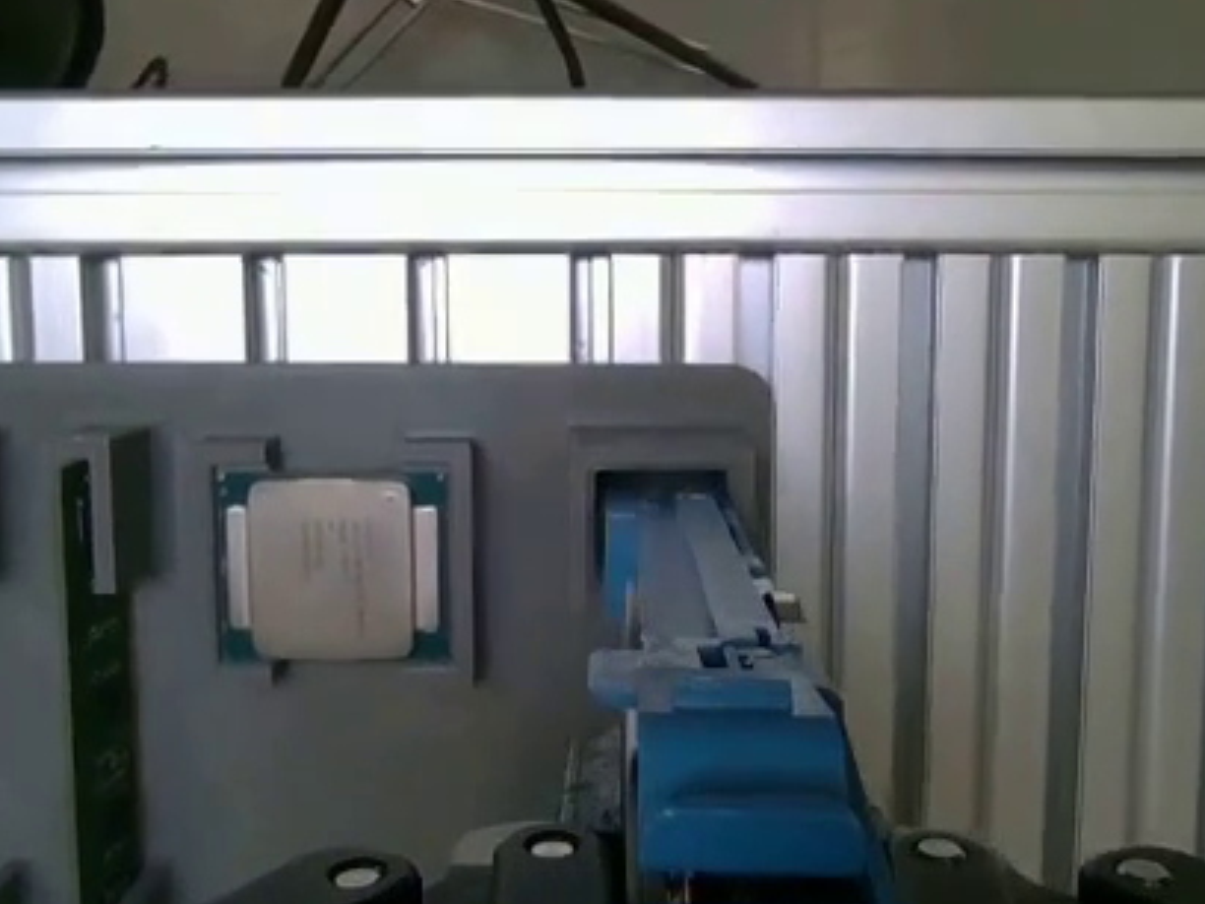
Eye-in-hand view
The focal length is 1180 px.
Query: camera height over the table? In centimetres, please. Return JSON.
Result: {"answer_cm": 28.5}
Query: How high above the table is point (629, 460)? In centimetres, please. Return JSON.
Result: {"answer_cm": 2.5}
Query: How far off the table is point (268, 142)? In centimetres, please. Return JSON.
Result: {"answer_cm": 0.0}
